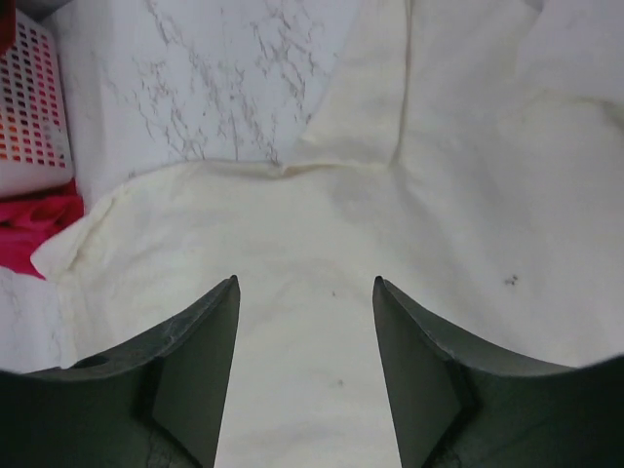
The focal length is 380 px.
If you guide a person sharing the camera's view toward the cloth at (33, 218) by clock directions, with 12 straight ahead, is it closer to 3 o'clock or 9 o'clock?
9 o'clock
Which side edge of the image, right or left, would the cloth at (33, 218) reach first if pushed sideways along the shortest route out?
left
